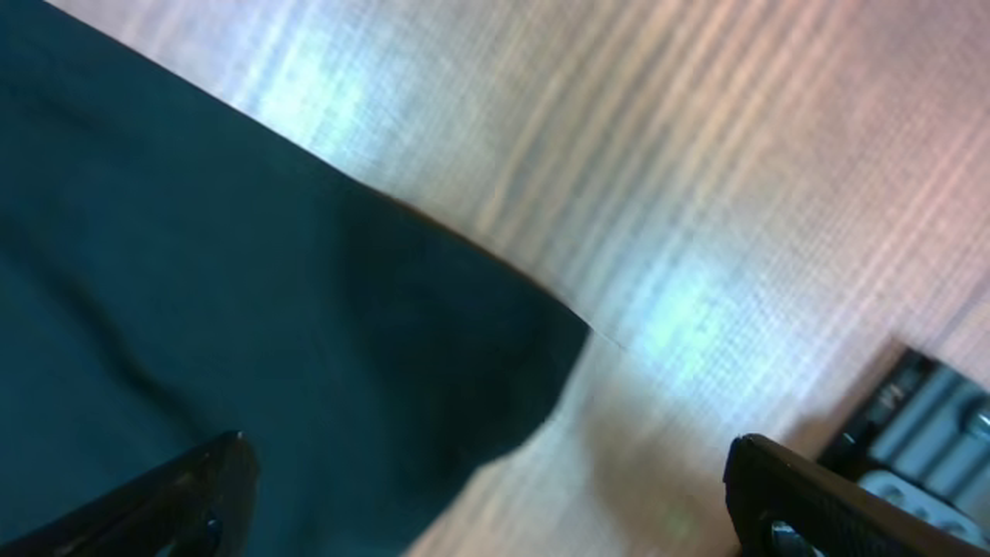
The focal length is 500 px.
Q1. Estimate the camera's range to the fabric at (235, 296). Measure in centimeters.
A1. 20.3

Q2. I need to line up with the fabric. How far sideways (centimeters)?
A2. left 10.4

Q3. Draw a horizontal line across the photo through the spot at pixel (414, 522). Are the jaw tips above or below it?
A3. above

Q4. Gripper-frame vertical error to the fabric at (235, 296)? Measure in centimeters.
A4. down 2.1

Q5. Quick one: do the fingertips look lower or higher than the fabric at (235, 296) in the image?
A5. lower

